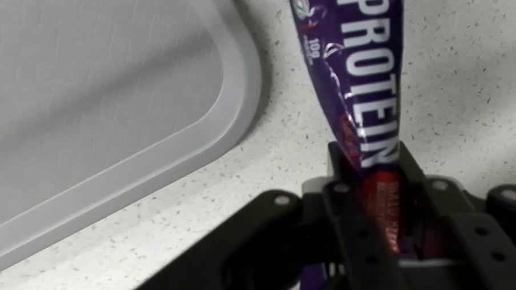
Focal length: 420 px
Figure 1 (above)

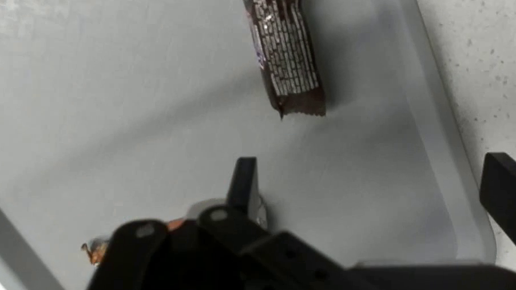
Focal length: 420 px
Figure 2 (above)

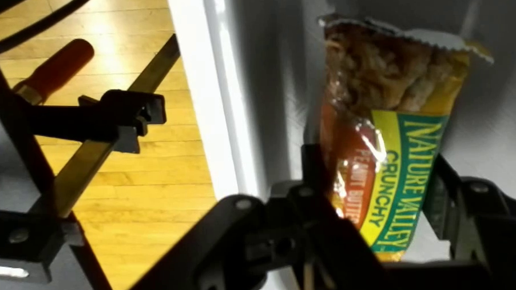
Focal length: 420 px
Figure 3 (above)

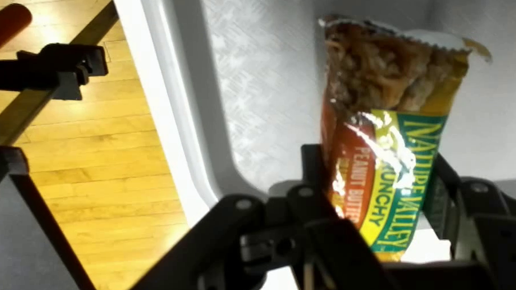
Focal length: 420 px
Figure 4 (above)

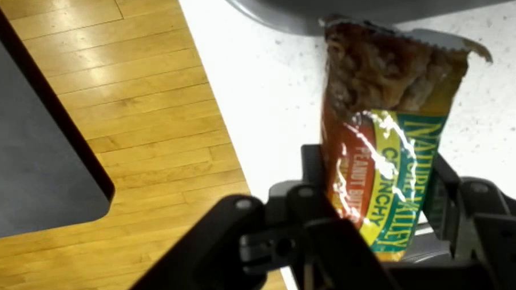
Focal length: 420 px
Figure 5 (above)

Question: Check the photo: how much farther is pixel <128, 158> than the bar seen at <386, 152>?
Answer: 130.0 centimetres

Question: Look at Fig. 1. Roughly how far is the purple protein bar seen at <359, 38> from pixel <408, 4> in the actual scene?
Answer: 12.9 centimetres

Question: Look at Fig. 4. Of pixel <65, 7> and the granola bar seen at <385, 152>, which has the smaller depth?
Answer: the granola bar seen at <385, 152>

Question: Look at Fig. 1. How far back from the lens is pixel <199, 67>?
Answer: 23.1 centimetres

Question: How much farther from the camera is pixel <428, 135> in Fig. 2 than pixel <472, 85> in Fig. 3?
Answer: 11.3 centimetres

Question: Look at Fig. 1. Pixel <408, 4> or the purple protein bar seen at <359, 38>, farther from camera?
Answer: pixel <408, 4>

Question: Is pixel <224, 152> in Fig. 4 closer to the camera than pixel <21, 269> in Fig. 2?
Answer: yes

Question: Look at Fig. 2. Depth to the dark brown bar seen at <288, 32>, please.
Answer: 21.4 centimetres

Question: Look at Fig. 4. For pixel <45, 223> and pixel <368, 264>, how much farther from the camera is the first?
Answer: 21.1 centimetres

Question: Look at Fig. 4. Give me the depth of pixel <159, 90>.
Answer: 20.1 centimetres

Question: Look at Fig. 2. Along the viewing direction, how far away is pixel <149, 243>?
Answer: 10.4 centimetres

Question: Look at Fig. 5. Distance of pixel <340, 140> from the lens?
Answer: 13.9 centimetres

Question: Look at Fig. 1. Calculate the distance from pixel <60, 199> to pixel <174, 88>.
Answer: 9.8 centimetres

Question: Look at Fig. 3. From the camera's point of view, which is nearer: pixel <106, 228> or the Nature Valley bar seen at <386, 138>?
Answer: the Nature Valley bar seen at <386, 138>

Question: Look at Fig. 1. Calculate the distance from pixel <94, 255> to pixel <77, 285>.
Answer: 2.9 centimetres

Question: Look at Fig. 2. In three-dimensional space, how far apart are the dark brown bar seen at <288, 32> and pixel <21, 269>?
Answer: 23.1 centimetres

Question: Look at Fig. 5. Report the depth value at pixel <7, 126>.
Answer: 26.1 centimetres

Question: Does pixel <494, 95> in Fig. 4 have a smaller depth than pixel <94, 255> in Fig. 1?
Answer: yes

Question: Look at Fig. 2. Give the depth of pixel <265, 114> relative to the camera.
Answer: 26.0 centimetres

